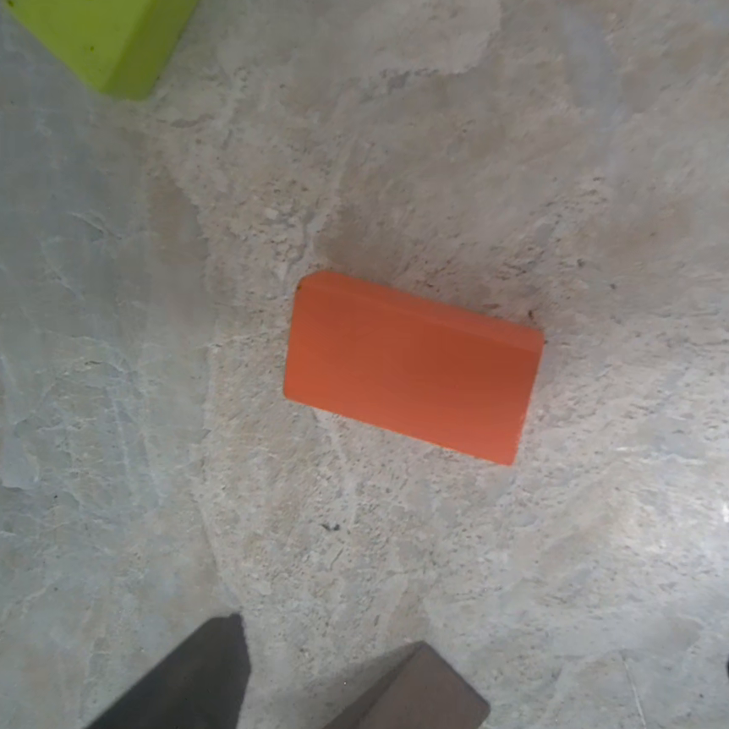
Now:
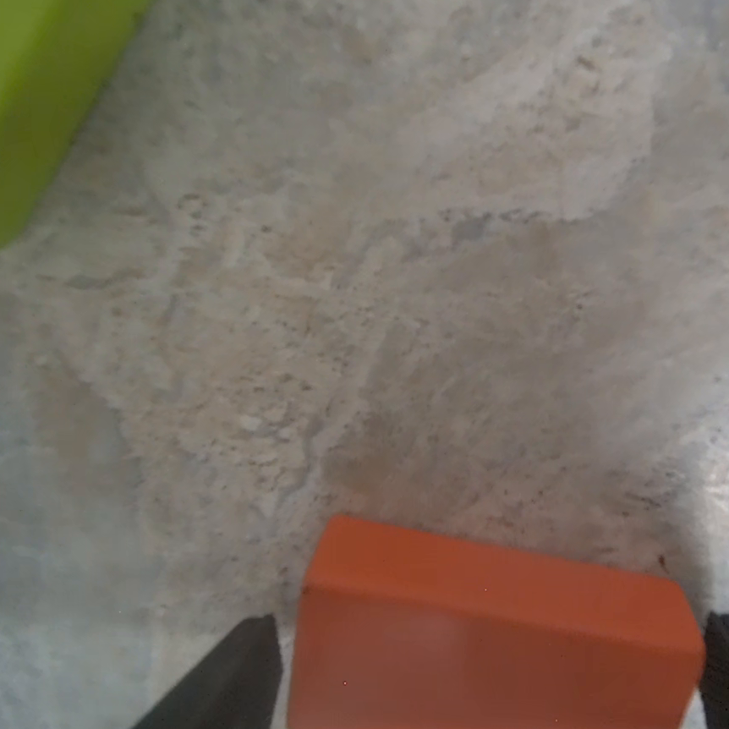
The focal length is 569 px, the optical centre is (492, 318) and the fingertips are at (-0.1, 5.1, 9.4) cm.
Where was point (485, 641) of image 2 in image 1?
[407, 334]
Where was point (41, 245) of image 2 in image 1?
[160, 101]
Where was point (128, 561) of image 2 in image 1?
[198, 312]
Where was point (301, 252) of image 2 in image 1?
[301, 100]
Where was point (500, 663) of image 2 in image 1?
[408, 348]
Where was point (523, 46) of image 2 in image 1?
out of view
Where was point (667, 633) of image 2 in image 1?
[515, 337]
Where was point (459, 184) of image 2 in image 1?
[390, 54]
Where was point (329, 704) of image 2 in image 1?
[310, 377]
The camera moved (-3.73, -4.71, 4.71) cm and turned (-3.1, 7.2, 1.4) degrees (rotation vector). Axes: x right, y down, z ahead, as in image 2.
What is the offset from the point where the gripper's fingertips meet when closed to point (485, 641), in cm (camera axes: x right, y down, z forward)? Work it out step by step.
In image 1: (407, 334)
Lens distortion: small
Without the rotation = (407, 334) rotated by (3.1, -7.2, -1.4) degrees = (332, 306)
Shift in y = 306 - 641 = -335 px
Pixels from centre = 306 - 318 = -12 px
Depth = (focal length * move down - pixels from centre * move ahead) / shift = (569 * (-4.71) - (-12) * 4.71) / (-335) = (-2679.99 - (-56.52)) / (-335) = -2623.47 / (-335) = 7.8 cm
Right of the camera ≈ -0.1 cm
Down from the camera ≈ 4.1 cm
From the fingertips = (right, down, depth) - fingertips = (-0.1, 4.1, 7.8) - (-0.1, 5.1, 9.4) = (0.0, -1.0, -1.6) cm
Would closing now pinch that exact spot? maybe
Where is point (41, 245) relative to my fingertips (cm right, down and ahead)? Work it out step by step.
In image 1: (160, 101)
Lens distortion: small, but non-square pixels can throw off triangulation
Estimated depth ≈ 8.3 cm
Right of the camera = (x - centre x) * depth / focal length = (41 - 492) * 8.3 / 569 = -6.6 cm
Down from the camera = (y - centre y) * depth / focal length = (245 - 318) * 8.3 / 569 = -1.1 cm
From the fingertips = (right, down, depth) - fingertips = (-6.6, -1.1, 8.3) - (-0.1, 5.1, 9.4) = (-6.5, -6.2, -1.1) cm
Would closing now pinch that exact spot? no
